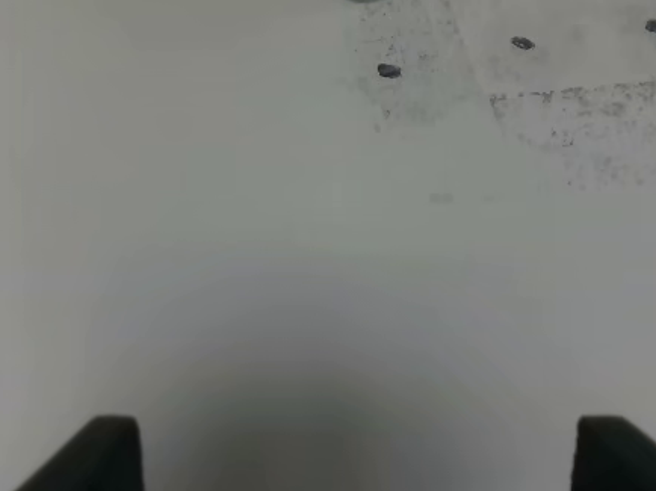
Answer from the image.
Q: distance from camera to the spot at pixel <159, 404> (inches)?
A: Roughly 13.7 inches
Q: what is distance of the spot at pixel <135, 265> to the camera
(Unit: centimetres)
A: Roughly 37.9 centimetres
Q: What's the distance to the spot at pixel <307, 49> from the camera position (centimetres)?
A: Roughly 44.4 centimetres
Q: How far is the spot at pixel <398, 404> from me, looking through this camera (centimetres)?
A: Roughly 35.2 centimetres
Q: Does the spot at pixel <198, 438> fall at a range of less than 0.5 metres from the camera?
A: Yes
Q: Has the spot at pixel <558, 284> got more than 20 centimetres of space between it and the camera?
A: Yes
